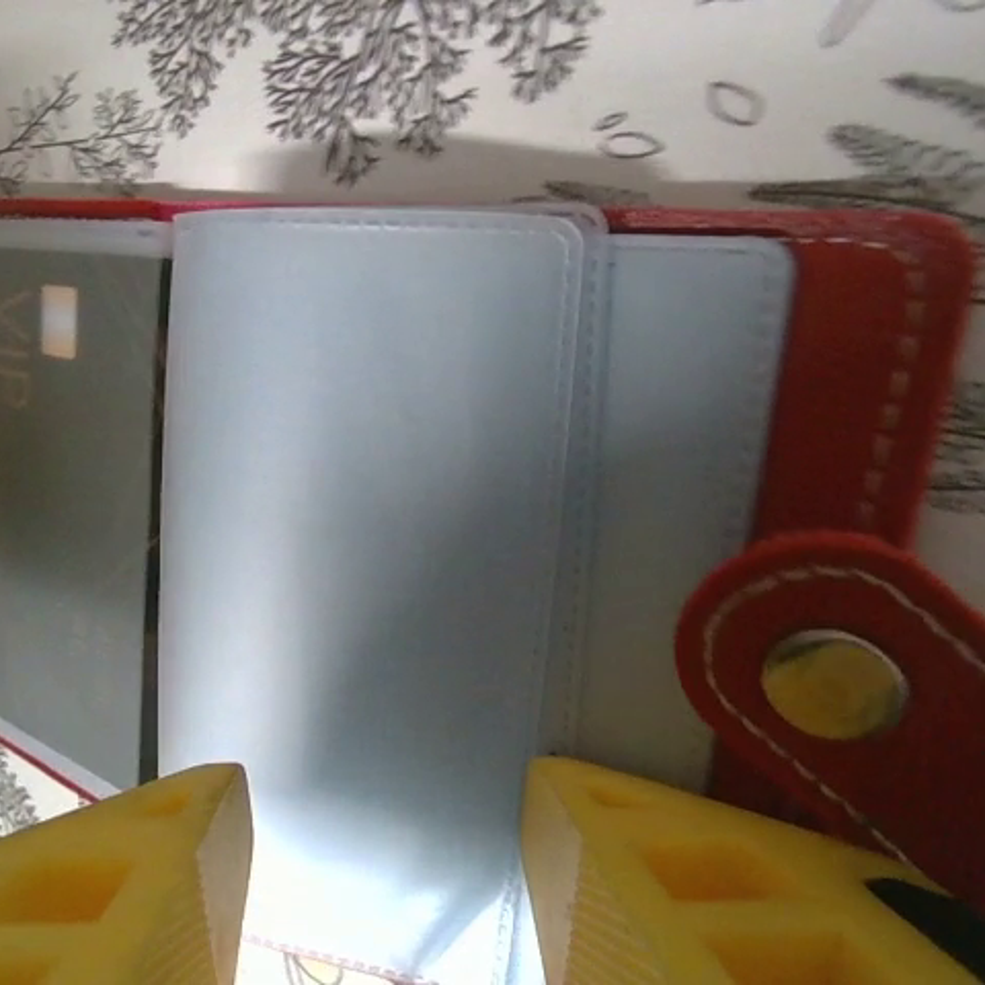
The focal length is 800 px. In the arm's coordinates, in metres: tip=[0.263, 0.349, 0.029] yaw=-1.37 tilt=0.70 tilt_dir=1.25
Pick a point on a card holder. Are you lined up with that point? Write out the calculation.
Card holder: at (867, 349)
Where the gripper would land if lowered vertically: (419, 776)
Gap right in the picture ≈ 0.045 m
Gap up in the picture ≈ 0.050 m
Picture right, in the arm's axes = (cos(yaw), sin(yaw)) = (cos(-1.37), sin(-1.37)) = (0.199, -0.980)
Picture up, in the arm's axes = (-sin(yaw), cos(yaw)) = (0.980, 0.199)
Move = gap right × picture right + gap up × picture up = 0.045 × (0.199, -0.980) + 0.050 × (0.980, 0.199) = (0.058, -0.034) m
Target = tip + move = (0.263, 0.349) + (0.058, -0.034) = (0.321, 0.315) m
Distance to move = √(0.058² + (-0.034)²) = 0.067 m
Lined up (within 0.02 m)? 0.067 ≥ 0.02, so no
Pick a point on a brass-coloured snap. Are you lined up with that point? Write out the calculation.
Brass-coloured snap: at (832, 686)
Where the gripper would land if lowered vertically: (419, 776)
Gap right in the picture ≈ 0.044 m
Gap up in the picture ≈ 0.020 m
Picture right, in the arm's axes = (cos(yaw), sin(yaw)) = (cos(-1.37), sin(-1.37)) = (0.199, -0.980)
Picture up, in the arm's axes = (-sin(yaw), cos(yaw)) = (0.980, 0.199)
Move = gap right × picture right + gap up × picture up = 0.044 × (0.199, -0.980) + 0.020 × (0.980, 0.199) = (0.028, -0.039) m
Target = tip + move = (0.263, 0.349) + (0.028, -0.039) = (0.291, 0.310) m
Distance to move = √(0.028² + (-0.039)²) = 0.048 m
Lined up (within 0.02 m)? 0.048 ≥ 0.02, so no
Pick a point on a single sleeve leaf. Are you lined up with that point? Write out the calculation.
Single sleeve leaf: at (374, 553)
Where the gripper would land if lowered vertically: (419, 776)
Gap right in the picture ≈ -0.005 m
Gap up in the picture ≈ 0.027 m
Picture right, in the arm's axes = (cos(yaw), sin(yaw)) = (cos(-1.37), sin(-1.37)) = (0.199, -0.980)
Picture up, in the arm's axes = (-sin(yaw), cos(yaw)) = (0.980, 0.199)
Move = gap right × picture right + gap up × picture up = -0.005 × (0.199, -0.980) + 0.027 × (0.980, 0.199) = (0.025, 0.010) m
Target = tip + move = (0.263, 0.349) + (0.025, 0.010) = (0.288, 0.359) m
Distance to move = √(0.025² + 0.010²) = 0.027 m
Lined up (within 0.02 m)? 0.027 ≥ 0.02, so no
